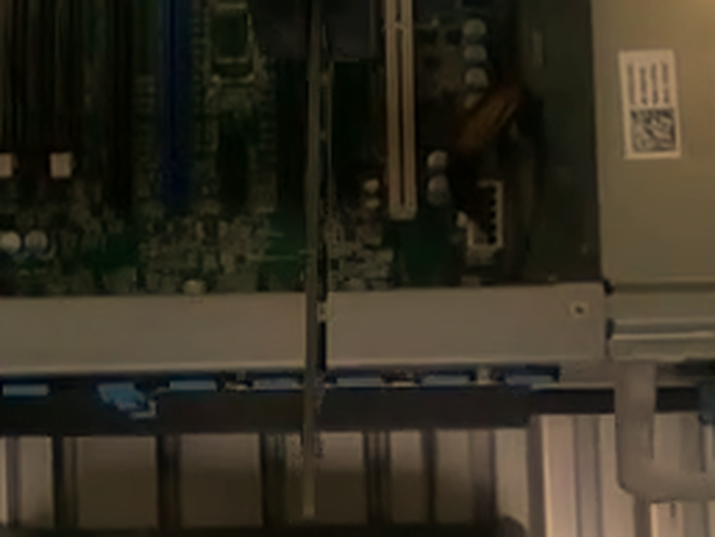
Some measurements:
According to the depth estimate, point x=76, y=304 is 24.9 cm from the camera.
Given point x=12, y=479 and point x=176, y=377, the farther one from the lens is point x=12, y=479.
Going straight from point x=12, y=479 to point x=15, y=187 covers 11.0 cm.
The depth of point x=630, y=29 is 25.7 cm.
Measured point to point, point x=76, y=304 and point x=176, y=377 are 3.3 cm apart.
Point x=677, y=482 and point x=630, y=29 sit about 11.3 cm from each other.
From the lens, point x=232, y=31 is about 41.3 cm away.
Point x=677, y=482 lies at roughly 27.3 cm from the camera.
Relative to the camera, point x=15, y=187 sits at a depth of 40.3 cm.
